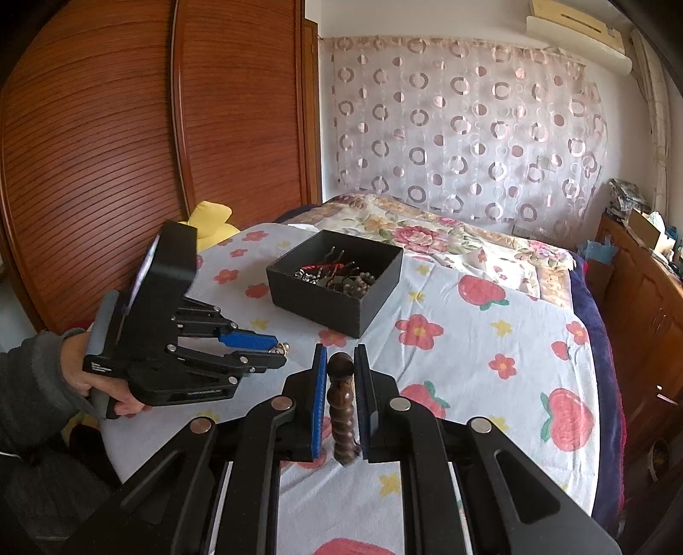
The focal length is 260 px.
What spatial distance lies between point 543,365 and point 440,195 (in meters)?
1.95

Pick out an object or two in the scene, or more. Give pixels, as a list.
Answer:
- wooden wardrobe (128,149)
- dark wooden bead bracelet (342,410)

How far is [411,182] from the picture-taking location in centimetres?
197.5

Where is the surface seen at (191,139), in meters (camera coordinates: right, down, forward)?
(-0.539, -0.534, 0.726)

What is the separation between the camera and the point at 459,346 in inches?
10.53

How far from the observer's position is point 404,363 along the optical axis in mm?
254

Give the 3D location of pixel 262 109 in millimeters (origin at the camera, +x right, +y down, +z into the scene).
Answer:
(-349, -801, 950)

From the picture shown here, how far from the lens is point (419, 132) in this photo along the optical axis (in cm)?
170.8

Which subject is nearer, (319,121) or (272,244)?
(272,244)

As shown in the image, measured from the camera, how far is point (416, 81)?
1.48 metres

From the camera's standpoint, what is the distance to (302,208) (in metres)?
1.40

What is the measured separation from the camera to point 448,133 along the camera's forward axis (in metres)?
1.61

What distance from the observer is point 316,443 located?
0.07 m

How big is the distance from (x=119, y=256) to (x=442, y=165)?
207.4 cm

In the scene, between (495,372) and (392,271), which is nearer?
(495,372)

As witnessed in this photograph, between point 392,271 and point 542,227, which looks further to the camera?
point 542,227

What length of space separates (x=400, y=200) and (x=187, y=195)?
1.73m

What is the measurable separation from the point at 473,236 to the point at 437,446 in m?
1.28
